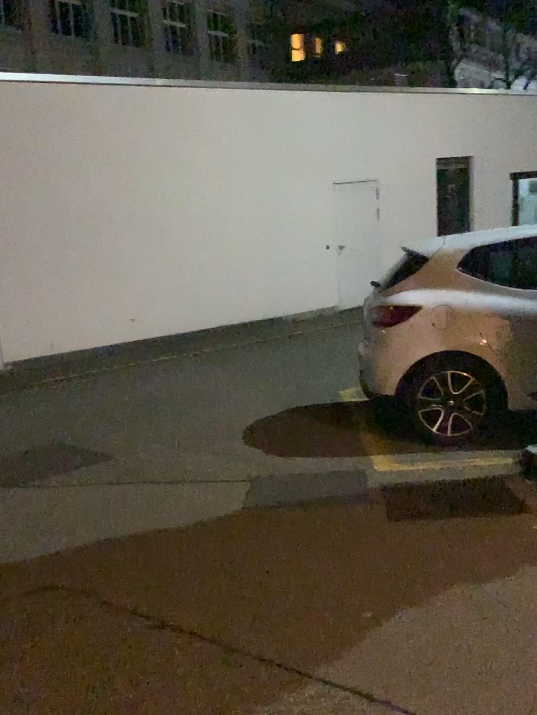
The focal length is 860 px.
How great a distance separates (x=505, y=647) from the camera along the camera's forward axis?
2.86 meters

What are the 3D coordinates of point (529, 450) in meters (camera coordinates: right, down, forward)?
(1.44, 0.52, 4.74)

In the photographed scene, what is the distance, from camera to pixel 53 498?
16.0 ft

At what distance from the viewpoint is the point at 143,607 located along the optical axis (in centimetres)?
343

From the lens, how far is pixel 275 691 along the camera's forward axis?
2.72 m

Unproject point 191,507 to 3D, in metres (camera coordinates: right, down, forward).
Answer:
(-0.42, 0.81, 4.58)

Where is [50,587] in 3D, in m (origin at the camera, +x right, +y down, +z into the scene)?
(-0.96, 1.02, 3.72)

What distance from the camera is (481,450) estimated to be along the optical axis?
4900 mm

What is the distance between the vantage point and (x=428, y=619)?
10.2 feet

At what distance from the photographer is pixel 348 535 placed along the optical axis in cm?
404

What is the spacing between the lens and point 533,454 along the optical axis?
15.3ft

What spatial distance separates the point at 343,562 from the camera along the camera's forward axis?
3.71 m
